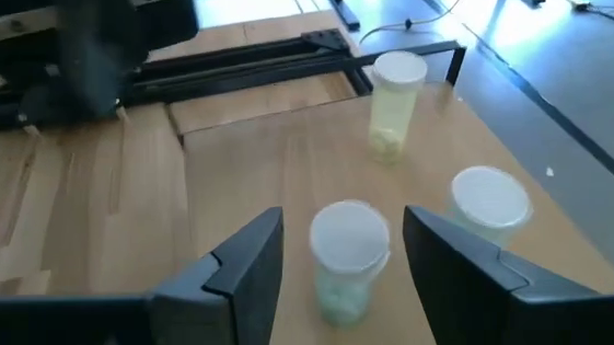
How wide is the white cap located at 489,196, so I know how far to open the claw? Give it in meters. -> Around 0.027 m across.
